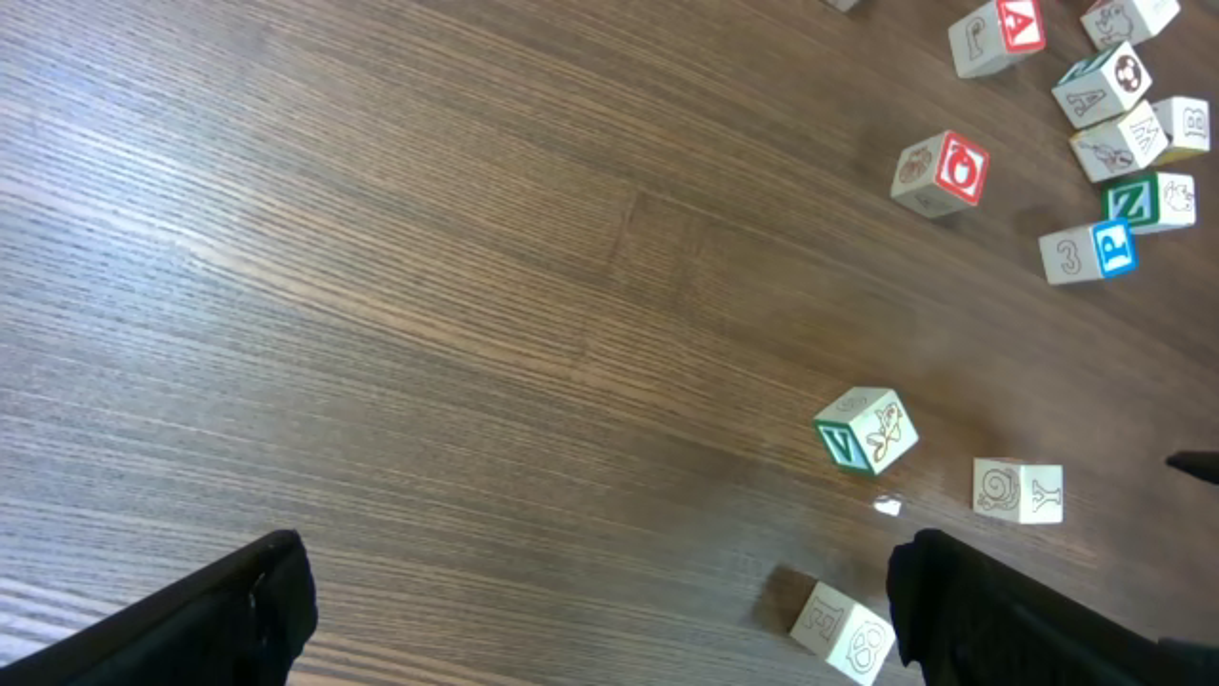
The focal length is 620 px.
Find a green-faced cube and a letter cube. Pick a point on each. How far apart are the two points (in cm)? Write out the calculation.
Green-faced cube: at (865, 429), depth ≈ 28.5 cm
Letter cube: at (1101, 86), depth ≈ 34.8 cm
Difference in the image plane ≈ 24.7 cm
Depth difference = 34.8 - 28.5 = 6.3 cm
Distance = sqrt(difference in the image plane^2 + depth difference^2) = sqrt(24.7^2 + 6.3^2) = 25.5 cm
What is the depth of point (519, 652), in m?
0.26
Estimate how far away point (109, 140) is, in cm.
22.7
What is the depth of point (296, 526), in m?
0.24
